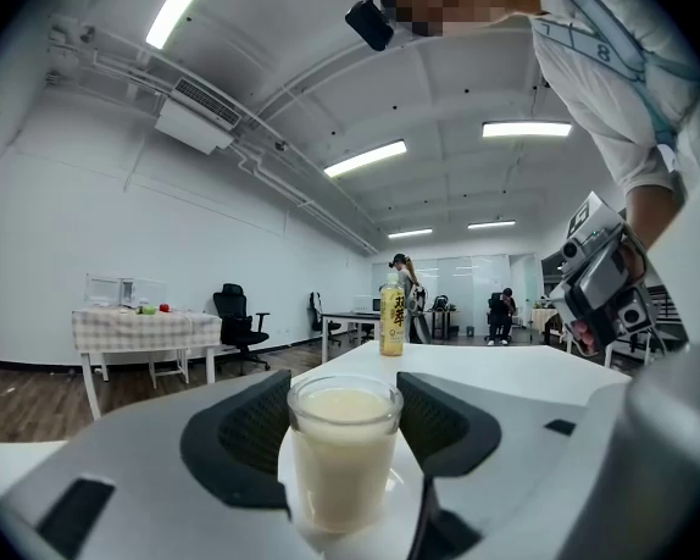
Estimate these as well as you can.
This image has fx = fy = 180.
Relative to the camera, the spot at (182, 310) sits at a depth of 1.336 metres.
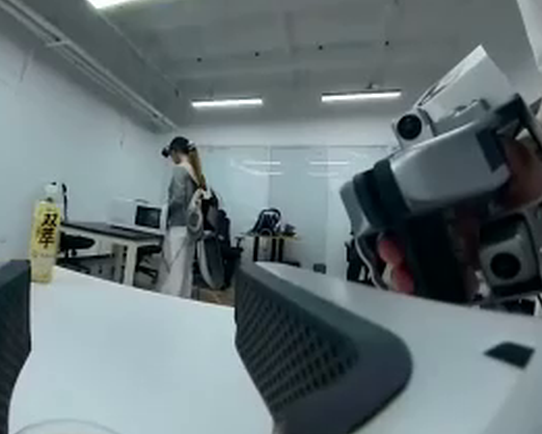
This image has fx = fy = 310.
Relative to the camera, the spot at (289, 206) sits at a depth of 6.008 metres.
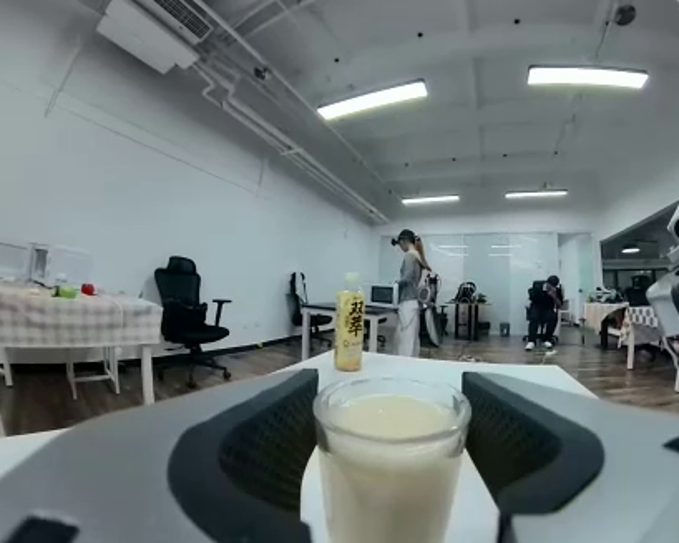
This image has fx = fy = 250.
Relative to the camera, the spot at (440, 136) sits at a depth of 3.877 metres.
